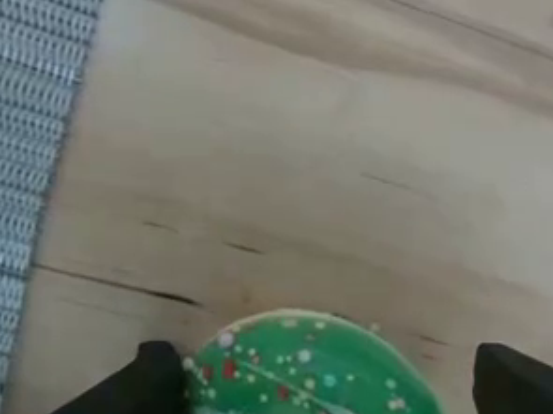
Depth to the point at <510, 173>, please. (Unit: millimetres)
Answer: 113
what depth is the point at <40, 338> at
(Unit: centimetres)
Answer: 10.3
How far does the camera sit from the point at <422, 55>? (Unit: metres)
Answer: 0.106
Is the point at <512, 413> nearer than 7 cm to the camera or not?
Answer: No.
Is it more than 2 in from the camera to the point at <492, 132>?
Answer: Yes.
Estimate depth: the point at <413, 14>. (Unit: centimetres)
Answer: 10.5
